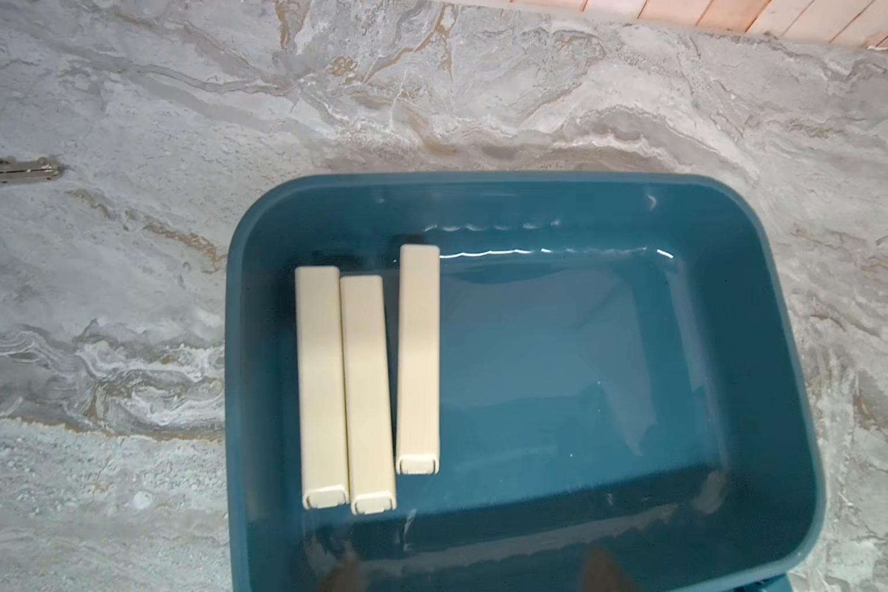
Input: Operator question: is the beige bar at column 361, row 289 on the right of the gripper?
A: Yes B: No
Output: B
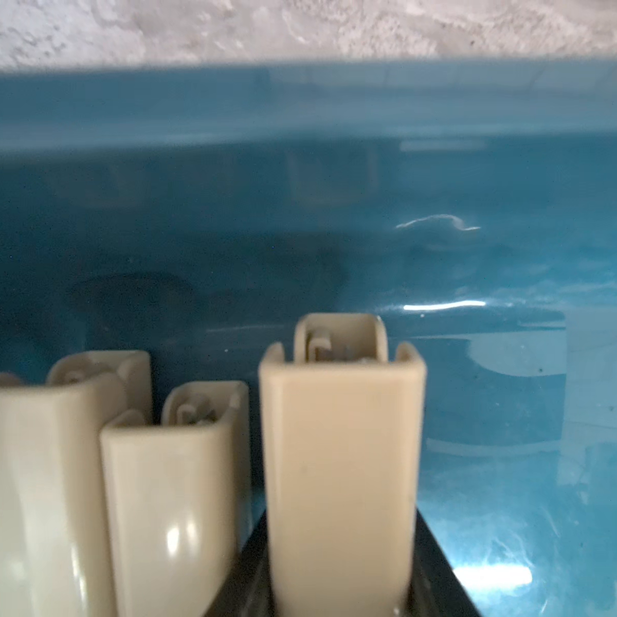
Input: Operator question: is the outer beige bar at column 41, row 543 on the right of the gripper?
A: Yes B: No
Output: B
